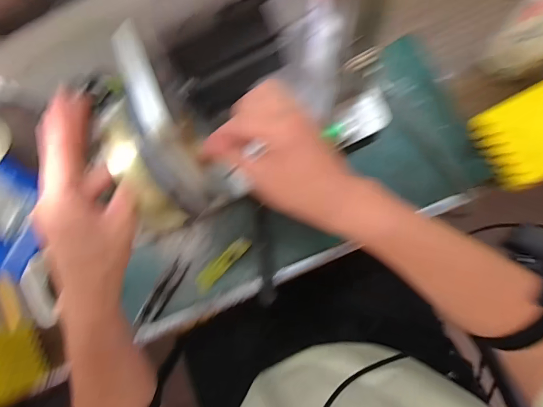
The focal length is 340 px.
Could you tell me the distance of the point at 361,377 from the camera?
1.266 ft

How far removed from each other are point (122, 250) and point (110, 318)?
0.221 ft

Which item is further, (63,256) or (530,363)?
(530,363)

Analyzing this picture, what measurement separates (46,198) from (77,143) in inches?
1.82

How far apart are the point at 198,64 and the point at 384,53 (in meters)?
0.228

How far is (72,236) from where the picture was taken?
25.3 centimetres

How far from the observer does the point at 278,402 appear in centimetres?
38.5

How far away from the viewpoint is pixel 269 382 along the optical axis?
0.433 metres

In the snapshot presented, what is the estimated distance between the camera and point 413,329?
0.505 m

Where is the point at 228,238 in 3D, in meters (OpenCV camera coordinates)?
(-0.056, 0.046, 0.437)

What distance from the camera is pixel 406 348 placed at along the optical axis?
50.2cm

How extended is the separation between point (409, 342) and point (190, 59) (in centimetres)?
47.7

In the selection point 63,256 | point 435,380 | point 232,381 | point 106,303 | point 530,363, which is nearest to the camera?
point 63,256

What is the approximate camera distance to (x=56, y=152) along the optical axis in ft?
0.777

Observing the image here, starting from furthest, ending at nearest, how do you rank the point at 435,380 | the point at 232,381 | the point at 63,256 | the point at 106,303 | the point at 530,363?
the point at 232,381 > the point at 435,380 > the point at 530,363 > the point at 106,303 > the point at 63,256

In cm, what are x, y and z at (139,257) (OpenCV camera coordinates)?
(-24.0, 9.7, 60.6)

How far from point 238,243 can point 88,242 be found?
19.5 cm

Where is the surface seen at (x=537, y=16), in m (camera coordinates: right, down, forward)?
(0.248, -0.175, 0.323)

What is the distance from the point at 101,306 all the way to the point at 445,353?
1.520 feet

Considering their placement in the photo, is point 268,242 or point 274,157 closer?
point 274,157

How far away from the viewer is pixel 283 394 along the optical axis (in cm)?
40.1

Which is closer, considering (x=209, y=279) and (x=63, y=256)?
(x=63, y=256)

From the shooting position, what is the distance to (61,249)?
25.4 centimetres
